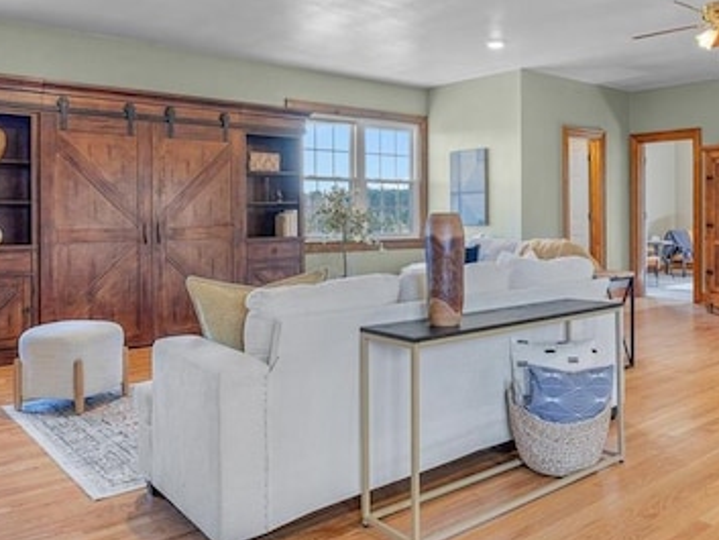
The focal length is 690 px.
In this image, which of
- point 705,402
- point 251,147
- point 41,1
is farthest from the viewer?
point 251,147

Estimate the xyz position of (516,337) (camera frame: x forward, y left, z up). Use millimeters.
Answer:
(3219, -748, -318)

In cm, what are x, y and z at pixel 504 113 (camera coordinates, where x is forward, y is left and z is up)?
(741, -161, 175)

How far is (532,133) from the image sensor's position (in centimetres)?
734

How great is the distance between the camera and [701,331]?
240 inches

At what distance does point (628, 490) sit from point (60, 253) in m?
4.63

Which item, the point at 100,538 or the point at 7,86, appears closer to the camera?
the point at 100,538

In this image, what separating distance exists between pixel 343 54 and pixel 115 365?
365cm

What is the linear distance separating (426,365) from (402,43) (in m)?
4.16

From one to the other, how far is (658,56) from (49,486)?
6.07 metres

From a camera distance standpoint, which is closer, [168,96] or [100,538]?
[100,538]

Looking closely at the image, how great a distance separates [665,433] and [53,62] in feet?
18.1

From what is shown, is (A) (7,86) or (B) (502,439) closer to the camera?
(B) (502,439)

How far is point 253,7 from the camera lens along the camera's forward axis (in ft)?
17.1

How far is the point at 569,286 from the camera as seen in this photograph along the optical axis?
11.3 feet

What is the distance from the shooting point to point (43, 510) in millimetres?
2938

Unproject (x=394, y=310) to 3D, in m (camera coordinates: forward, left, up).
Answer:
(2.73, -0.14, -0.16)

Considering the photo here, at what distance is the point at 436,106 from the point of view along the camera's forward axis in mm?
8252

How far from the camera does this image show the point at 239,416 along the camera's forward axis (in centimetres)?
235

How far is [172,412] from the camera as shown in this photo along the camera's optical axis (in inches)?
106

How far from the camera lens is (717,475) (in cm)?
282

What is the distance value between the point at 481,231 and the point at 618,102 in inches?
101

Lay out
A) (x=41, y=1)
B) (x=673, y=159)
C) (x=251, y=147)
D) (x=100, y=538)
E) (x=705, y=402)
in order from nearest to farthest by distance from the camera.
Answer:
(x=100, y=538), (x=705, y=402), (x=41, y=1), (x=251, y=147), (x=673, y=159)
